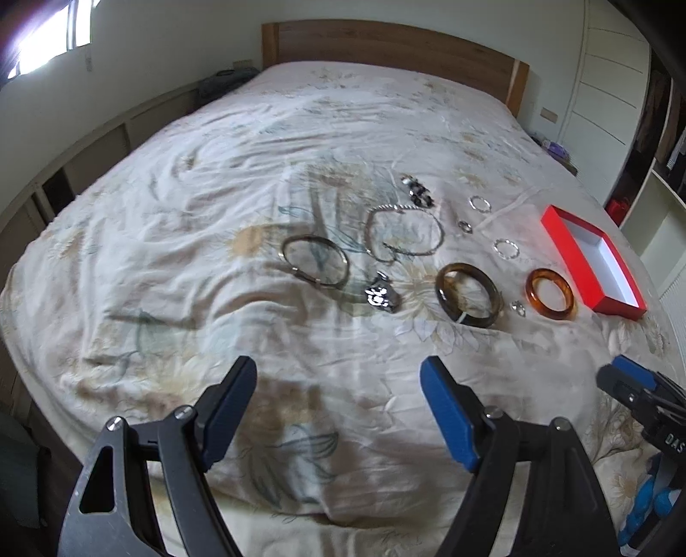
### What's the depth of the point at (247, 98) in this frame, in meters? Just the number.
0.88

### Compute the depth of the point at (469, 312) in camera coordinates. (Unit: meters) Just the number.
0.23

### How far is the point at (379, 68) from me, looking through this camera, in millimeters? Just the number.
1105

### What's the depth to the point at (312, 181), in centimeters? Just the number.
35

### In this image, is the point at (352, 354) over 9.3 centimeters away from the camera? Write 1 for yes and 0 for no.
1

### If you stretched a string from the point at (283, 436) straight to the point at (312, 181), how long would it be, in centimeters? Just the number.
31

